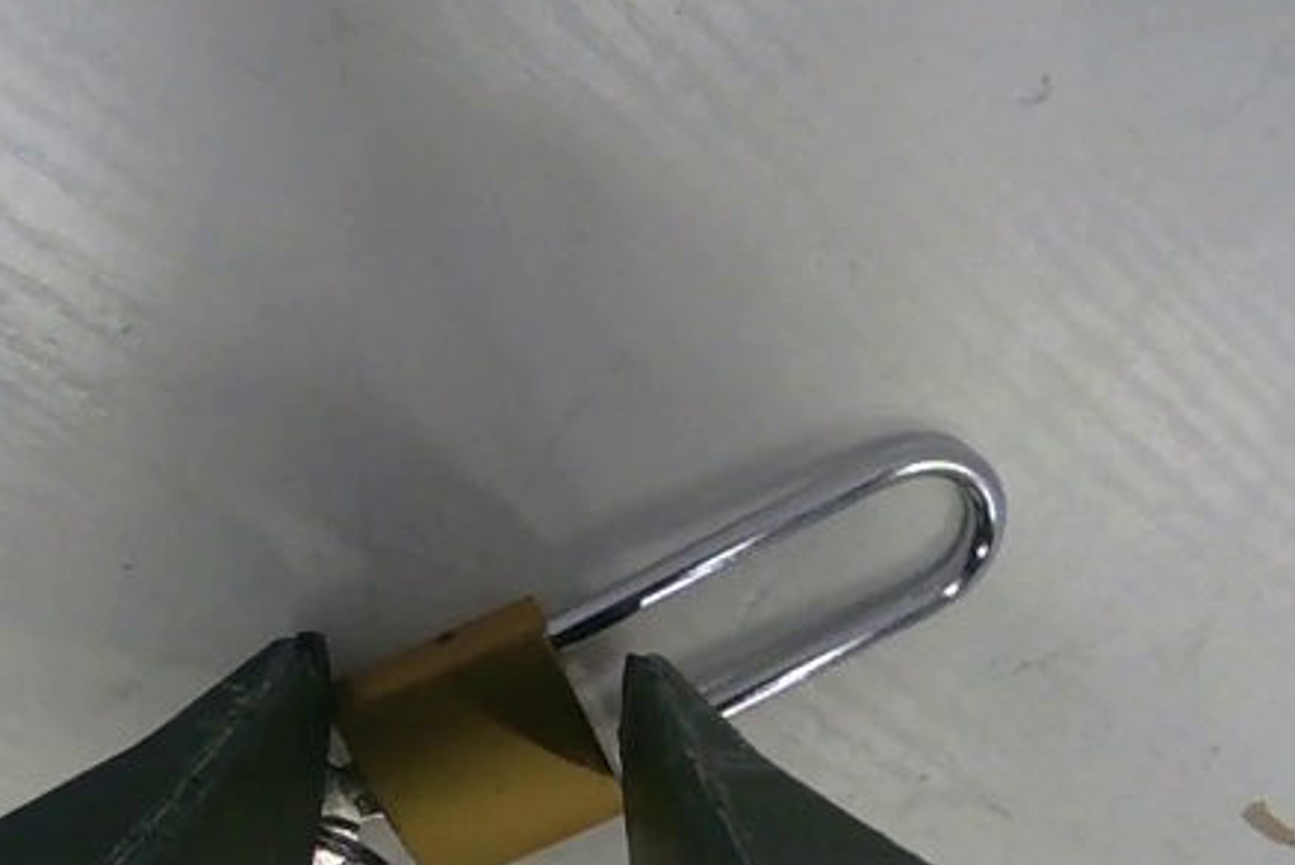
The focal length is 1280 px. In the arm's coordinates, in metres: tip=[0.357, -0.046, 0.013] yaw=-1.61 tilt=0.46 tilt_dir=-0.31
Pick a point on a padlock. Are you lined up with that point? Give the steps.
Padlock: pixel (461, 718)
Spot straight below the gripper: (468, 671)
Offset right in the picture ≈ -0.001 m
Offset up in the picture ≈ -0.003 m
Picture right, in the arm's axes = (cos(yaw), sin(yaw)) = (cos(-1.61), sin(-1.61)) = (-0.039, -0.999)
Picture up, in the arm's axes = (-sin(yaw), cos(yaw)) = (0.999, -0.039)
Move = offset right · picture right + offset up · picture up = -0.001 · (-0.039, -0.999) + (-0.003) · (0.999, -0.039) = (-0.003, 0.001) m
New position = tip + move = (0.357, -0.046) + (-0.003, 0.001) = (0.354, -0.045) m
Distance to move = √((-0.003)² + 0.001²) = 0.003 m
Lined up (within 0.02 m)? 0.003 < 0.02, so yes
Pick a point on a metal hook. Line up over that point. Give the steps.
Metal hook: pixel (907, 459)
Spot straight below the gripper: (468, 671)
Offset right in the picture ≈ 0.051 m
Offset up in the picture ≈ 0.023 m
Picture right, in the arm's axes = (cos(yaw), sin(yaw)) = (cos(-1.61), sin(-1.61)) = (-0.039, -0.999)
Picture up, in the arm's axes = (-sin(yaw), cos(yaw)) = (0.999, -0.039)
Move = offset right · picture right + offset up · picture up = 0.051 · (-0.039, -0.999) + 0.023 · (0.999, -0.039) = (0.021, -0.052) m
New position = tip + move = (0.357, -0.046) + (0.021, -0.052) = (0.378, -0.098) m
Distance to move = √(0.021² + (-0.052)²) = 0.056 m
Lined up already (within 0.02 m)? 0.056 ≥ 0.02, so no
